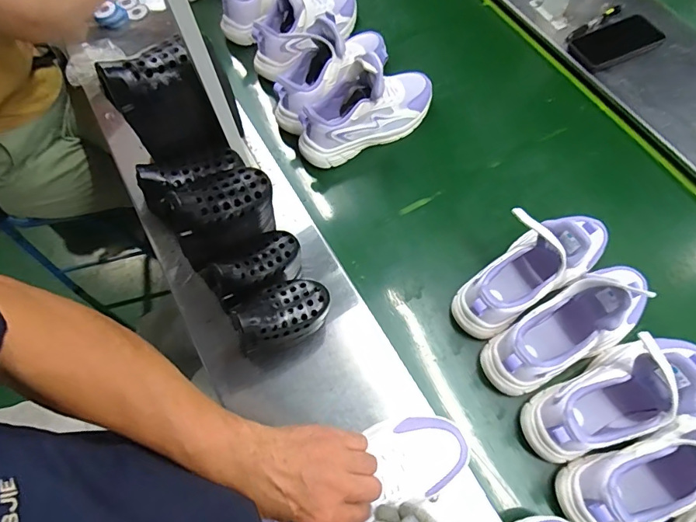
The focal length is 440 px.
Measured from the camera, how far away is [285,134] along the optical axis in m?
0.810

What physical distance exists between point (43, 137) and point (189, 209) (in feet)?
1.993

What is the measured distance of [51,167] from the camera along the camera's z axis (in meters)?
0.918

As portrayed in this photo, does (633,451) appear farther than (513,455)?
No

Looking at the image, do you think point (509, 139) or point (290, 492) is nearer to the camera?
point (290, 492)

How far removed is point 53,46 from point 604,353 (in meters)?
1.227

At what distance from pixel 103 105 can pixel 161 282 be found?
2.660ft

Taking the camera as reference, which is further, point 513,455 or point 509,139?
point 509,139

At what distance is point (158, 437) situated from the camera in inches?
13.45

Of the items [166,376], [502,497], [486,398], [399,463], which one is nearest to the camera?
[166,376]

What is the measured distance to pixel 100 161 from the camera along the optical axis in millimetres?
1002

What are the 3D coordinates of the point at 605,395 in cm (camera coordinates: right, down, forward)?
(33.4, 17.5, 57.4)

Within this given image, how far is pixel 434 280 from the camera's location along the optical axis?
67.9 centimetres

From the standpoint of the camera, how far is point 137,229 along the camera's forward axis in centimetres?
157.5

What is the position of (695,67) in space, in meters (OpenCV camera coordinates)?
(0.609, -0.339, 0.774)

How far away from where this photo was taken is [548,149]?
2.517ft

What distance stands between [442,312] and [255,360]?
0.916ft

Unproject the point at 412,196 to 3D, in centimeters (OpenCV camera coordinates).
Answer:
(10.7, -10.8, 73.8)

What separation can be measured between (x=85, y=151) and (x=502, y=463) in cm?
101.2

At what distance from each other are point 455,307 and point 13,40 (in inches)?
33.08

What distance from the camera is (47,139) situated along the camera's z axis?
35.87 inches

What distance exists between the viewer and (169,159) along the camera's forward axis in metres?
0.699

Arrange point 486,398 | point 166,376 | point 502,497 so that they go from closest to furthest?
point 166,376 < point 502,497 < point 486,398
